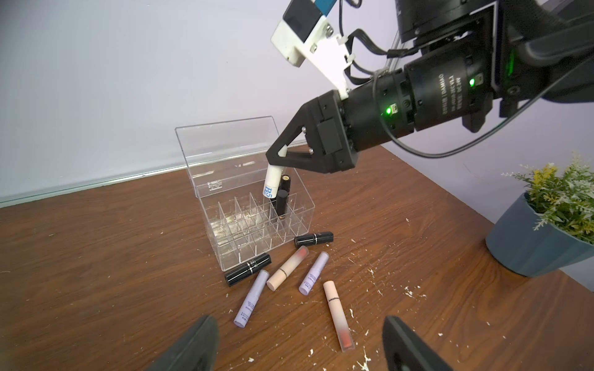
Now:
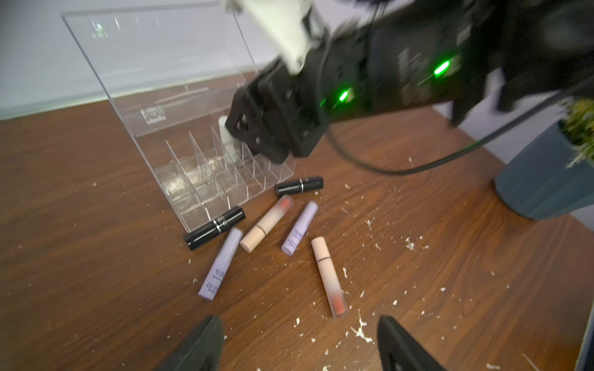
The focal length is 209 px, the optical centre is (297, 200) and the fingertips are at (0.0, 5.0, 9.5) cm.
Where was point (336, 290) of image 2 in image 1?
[344, 326]
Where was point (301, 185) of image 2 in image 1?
[315, 238]
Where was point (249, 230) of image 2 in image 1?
[274, 273]
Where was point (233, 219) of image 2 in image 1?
[262, 263]
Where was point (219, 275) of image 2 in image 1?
[250, 307]
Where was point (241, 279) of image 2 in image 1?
[266, 312]
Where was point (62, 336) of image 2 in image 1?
[132, 347]
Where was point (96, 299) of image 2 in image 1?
[158, 320]
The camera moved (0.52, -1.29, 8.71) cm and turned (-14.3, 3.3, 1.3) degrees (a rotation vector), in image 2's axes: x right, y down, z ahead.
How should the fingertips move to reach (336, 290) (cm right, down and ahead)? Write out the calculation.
In image 1: (344, 326)
Lens distortion: small, but non-square pixels can throw off triangulation
Estimated depth: about 25.1 cm
Right of the camera: about 4.7 cm
Down from the camera: about 10.0 cm
Offset = (right, down, depth) - fingertips = (4.7, 10.0, 25.1) - (0.0, 5.0, 9.5) = (4.7, 5.0, 15.6) cm
Between the fingers? no
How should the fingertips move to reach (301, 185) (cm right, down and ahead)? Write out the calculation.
In image 1: (315, 238)
Lens distortion: small
With the camera's turn undone = (315, 238) rotated by (14.3, -3.3, -1.3) degrees = (303, 185)
Shift in x = 303 - 301 = 2 px, too small to triangulate
Estimated depth: about 31.7 cm
Right of the camera = (x - centre x) * depth / focal length = (301 - 297) * 31.7 / 209 = 0.6 cm
Down from the camera = (y - centre y) * depth / focal length = (185 - 200) * 31.7 / 209 = -2.3 cm
Offset = (right, down, depth) - fingertips = (0.6, -2.3, 31.7) - (0.0, 5.0, 9.5) = (0.6, -7.3, 22.2) cm
Between the fingers? no
